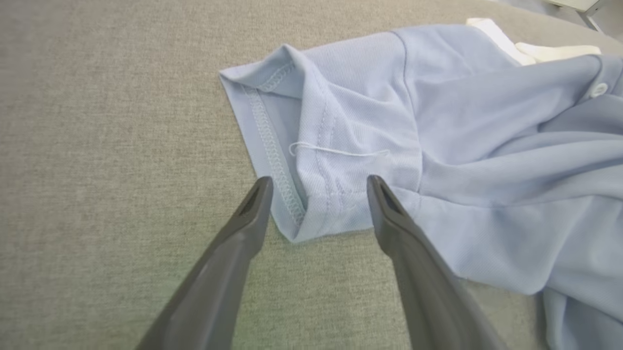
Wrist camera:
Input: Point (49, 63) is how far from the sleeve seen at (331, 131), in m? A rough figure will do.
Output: 0.18 m
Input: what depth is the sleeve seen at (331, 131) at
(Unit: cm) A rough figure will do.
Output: 13 cm
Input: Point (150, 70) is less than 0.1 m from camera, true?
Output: no
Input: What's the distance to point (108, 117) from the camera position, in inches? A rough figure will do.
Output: 5 in
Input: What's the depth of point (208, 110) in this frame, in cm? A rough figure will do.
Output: 14 cm
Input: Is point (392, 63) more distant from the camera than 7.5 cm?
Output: yes
